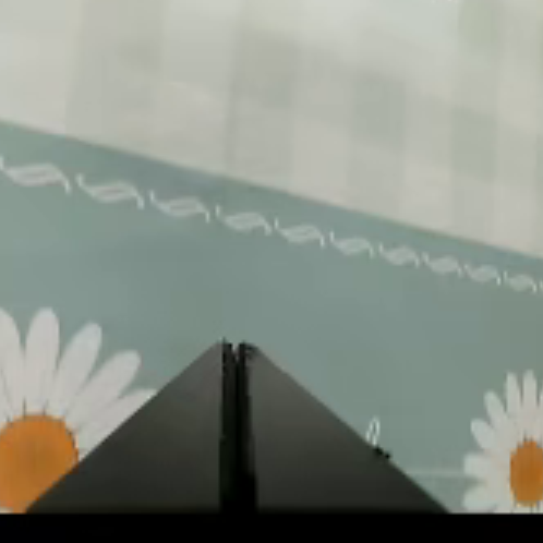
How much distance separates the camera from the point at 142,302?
1.145 feet

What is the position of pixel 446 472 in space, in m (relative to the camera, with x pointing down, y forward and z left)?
(0.114, 0.450, -0.099)

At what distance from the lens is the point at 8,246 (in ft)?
1.038

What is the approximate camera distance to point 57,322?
32.6 cm

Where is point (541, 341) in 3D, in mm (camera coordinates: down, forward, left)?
(45, 509, -172)

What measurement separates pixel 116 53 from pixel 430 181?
20.2cm

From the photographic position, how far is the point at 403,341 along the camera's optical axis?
439 millimetres

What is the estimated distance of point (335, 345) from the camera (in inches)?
16.18

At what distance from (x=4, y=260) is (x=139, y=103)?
95mm

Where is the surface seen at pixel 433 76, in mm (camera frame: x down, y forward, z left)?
(-116, 470, -97)

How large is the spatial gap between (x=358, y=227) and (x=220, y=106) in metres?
0.102

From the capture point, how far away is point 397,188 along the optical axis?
0.445m

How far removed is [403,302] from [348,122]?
10.4 cm

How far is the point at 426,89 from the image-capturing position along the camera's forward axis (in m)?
0.466

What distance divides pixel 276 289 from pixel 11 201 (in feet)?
0.448

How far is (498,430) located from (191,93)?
0.894ft

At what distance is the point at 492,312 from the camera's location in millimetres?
484

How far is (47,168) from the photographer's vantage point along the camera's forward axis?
32.8 centimetres
